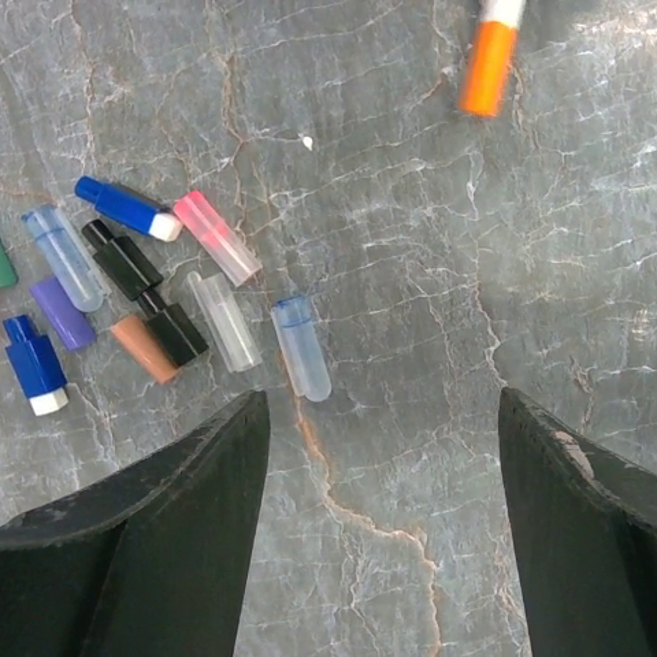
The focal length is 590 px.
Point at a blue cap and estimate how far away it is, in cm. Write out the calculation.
Location: (32, 355)
Opposite edges: (15, 317), (47, 393)
Apparent size = sqrt((47 - 15)**2 + (393 - 317)**2) = 82 px
Physical size ~ 3.3 cm
Distance = focal length * physical size / apparent size = 590 * 3.3 / 82 = 23.7 cm
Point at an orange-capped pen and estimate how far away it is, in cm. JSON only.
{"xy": [490, 54], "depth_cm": 20.8}
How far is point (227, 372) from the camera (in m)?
0.248
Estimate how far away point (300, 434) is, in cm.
25.3
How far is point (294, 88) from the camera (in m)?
0.221
